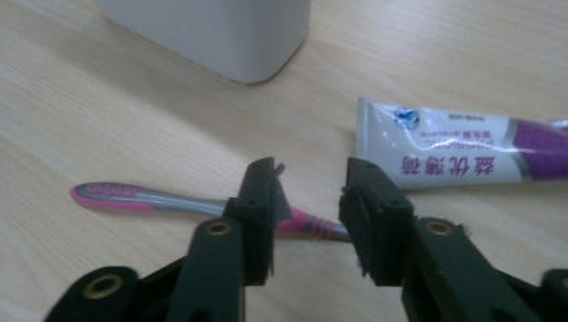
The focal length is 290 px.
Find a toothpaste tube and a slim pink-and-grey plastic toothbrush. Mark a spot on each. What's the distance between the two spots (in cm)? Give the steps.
Toothpaste tube: at (437, 148), depth ≈ 12.9 cm
Slim pink-and-grey plastic toothbrush: at (99, 195), depth ≈ 14.3 cm
Difference across the image ≈ 16.1 cm
Depth difference = 14.3 − 12.9 = 1.4 cm
Total distance = √(difference across the image² + depth difference²) = √(16.1² + 1.4²) = 16.2 cm
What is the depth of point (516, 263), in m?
0.13
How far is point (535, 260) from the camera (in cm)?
12.9
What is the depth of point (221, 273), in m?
0.06
